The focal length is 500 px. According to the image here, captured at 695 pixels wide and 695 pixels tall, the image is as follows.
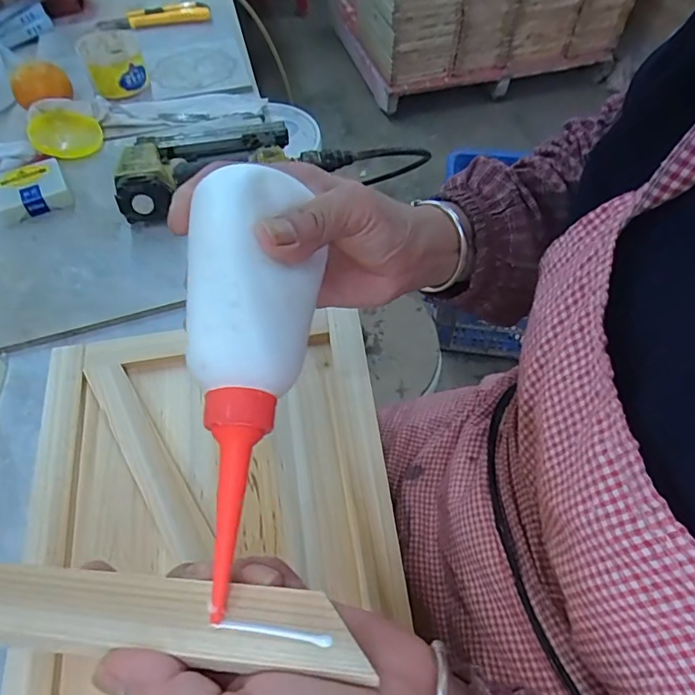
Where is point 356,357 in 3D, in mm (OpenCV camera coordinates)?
(7, 8, 396)

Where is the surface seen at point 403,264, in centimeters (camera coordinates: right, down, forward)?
(3.0, -4.4, 26.9)

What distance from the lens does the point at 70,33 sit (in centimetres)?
79.0

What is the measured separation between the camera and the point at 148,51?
0.732 metres

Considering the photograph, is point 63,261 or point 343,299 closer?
point 343,299

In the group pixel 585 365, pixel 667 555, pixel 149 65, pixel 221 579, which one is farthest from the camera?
pixel 149 65

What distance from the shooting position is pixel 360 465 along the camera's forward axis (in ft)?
1.183

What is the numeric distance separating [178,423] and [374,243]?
0.750 feet

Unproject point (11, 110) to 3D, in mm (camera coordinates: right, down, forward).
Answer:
(-450, -318, 662)

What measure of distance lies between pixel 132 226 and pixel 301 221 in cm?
36.1

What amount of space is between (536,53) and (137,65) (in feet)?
5.569

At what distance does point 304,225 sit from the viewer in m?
0.215

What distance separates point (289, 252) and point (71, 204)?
1.445ft

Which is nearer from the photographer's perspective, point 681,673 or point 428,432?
point 681,673

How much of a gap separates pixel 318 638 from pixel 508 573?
0.169m

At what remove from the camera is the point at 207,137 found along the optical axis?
58.3 cm

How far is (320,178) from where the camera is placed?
0.828ft

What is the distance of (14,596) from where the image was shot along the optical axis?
18.6 cm

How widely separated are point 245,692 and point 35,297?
428mm

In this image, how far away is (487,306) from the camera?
336mm

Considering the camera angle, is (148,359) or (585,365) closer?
(585,365)

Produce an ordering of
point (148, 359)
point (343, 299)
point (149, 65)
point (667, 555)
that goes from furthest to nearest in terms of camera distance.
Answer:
point (149, 65), point (148, 359), point (343, 299), point (667, 555)

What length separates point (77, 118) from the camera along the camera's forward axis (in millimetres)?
611
